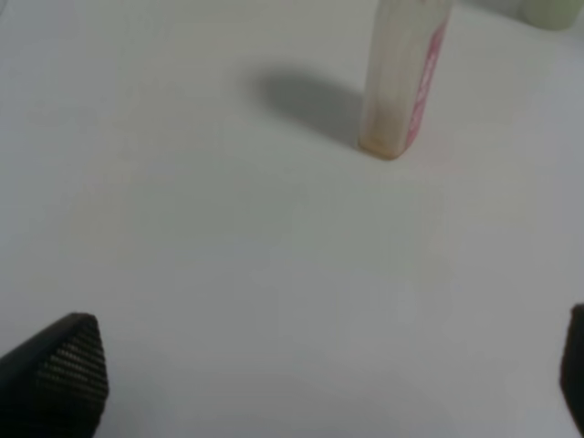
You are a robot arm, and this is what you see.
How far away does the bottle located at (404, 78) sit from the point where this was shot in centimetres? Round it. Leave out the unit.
32
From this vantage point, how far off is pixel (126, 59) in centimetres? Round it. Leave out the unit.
44
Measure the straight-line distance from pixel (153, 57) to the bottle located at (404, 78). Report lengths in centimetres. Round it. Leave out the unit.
22
